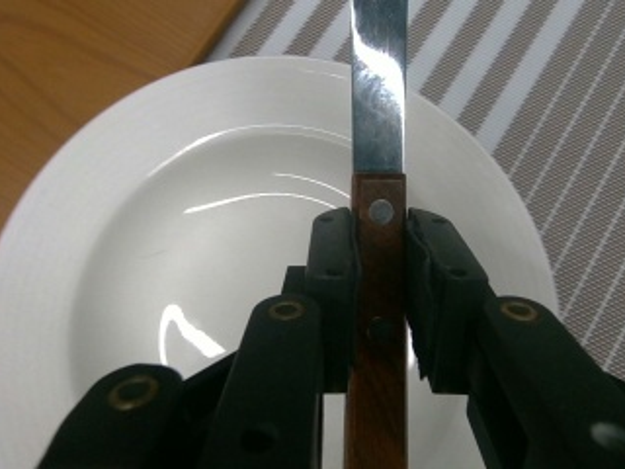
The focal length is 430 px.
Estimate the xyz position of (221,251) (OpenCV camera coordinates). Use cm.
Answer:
(-3.9, 0.7, 19.1)

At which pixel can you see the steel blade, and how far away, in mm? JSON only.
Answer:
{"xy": [379, 88], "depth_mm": 91}

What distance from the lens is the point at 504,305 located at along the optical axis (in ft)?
0.228

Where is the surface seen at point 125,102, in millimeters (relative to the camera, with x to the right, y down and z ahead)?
(-75, -53, 176)

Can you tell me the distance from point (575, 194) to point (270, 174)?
0.140 meters

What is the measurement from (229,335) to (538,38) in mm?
204

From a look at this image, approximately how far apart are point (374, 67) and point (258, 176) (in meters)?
0.104

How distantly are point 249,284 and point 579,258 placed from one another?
148 mm

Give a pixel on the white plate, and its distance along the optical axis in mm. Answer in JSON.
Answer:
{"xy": [165, 284], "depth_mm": 190}

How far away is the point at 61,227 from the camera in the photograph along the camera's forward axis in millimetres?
174

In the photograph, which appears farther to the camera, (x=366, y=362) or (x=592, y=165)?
(x=592, y=165)

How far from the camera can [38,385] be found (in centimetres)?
16.5

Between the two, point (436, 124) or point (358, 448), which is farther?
point (436, 124)

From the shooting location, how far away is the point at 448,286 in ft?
0.234

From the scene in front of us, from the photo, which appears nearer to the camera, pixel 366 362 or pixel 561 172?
pixel 366 362

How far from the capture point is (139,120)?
0.177m

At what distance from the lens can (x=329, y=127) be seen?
17.5 cm

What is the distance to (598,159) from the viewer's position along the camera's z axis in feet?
0.617

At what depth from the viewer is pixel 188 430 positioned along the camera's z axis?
0.203 feet
